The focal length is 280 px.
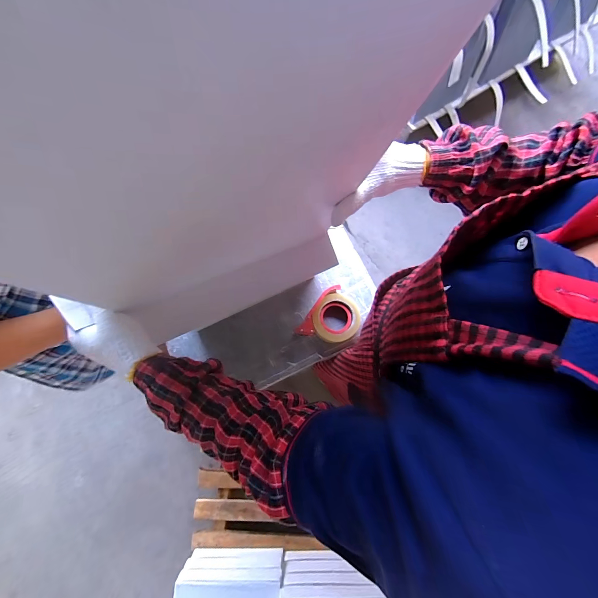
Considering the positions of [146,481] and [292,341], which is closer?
[292,341]

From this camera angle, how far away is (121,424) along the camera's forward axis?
115.0 cm

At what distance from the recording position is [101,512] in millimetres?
1101

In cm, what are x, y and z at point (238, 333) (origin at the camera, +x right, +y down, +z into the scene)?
(-13.7, 7.8, 64.7)

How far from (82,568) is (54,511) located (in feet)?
0.76

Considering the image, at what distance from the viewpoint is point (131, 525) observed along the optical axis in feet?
3.61

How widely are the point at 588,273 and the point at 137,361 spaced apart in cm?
38.9

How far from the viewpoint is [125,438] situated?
1.13m

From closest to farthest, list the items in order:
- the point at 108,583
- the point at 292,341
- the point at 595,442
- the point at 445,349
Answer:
1. the point at 595,442
2. the point at 445,349
3. the point at 292,341
4. the point at 108,583

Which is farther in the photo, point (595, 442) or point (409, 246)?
point (409, 246)

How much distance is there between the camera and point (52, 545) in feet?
3.49

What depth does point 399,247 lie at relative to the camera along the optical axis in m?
1.34

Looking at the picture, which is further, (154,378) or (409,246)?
(409,246)

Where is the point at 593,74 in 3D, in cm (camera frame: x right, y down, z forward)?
(150.8, -114.9, 146.1)

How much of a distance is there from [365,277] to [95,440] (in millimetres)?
1202

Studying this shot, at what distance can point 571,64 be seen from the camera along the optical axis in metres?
1.44

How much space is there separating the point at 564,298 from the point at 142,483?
1.44 meters

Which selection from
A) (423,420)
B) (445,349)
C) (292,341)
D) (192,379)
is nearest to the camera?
(423,420)

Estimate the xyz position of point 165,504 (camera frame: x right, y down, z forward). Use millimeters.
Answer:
(-520, 802, 1113)

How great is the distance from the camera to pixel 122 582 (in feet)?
3.40

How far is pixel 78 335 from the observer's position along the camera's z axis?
328 millimetres

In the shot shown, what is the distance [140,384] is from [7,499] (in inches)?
55.33

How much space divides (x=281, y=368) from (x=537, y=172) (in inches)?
21.25
